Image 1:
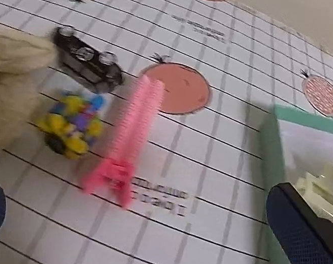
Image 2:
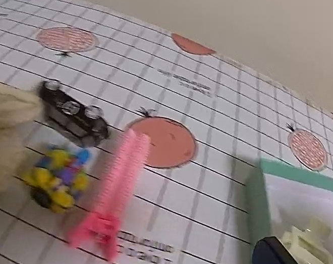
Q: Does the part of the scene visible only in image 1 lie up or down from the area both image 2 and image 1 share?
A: down
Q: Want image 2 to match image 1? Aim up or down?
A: down
